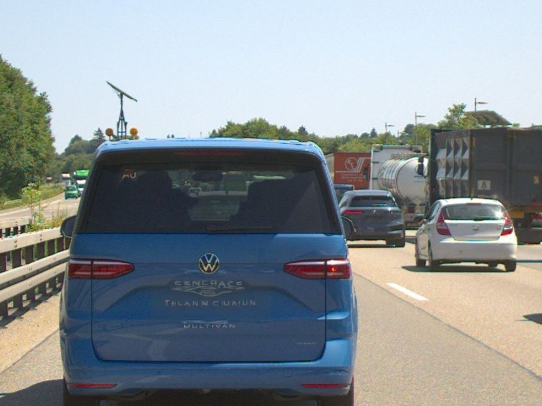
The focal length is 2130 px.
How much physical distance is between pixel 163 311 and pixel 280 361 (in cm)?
77

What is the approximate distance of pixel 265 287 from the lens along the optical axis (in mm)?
12800

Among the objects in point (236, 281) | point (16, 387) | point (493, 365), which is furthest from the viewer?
point (493, 365)

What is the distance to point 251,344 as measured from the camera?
12806mm

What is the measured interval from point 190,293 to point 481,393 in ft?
14.1

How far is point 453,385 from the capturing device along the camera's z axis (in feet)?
55.9

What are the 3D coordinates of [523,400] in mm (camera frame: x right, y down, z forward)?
(1869, 1455, 15774)

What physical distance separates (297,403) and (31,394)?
3.52m

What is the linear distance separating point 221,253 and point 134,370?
0.87m

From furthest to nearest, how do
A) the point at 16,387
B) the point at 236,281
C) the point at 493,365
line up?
the point at 493,365
the point at 16,387
the point at 236,281

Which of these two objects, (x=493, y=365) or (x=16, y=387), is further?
(x=493, y=365)

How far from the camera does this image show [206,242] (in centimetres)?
1278

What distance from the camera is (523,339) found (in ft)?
73.7

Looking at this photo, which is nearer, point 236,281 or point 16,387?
point 236,281

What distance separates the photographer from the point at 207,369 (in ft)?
42.0

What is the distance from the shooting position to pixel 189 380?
41.7 feet

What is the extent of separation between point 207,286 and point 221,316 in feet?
0.67

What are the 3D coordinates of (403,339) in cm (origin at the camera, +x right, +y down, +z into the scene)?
(138, 141, 2218)

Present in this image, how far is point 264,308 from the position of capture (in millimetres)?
12833

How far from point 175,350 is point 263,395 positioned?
60 centimetres

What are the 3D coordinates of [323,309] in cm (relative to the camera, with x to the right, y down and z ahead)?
(31, 64, 1286)

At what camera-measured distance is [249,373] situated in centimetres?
1273
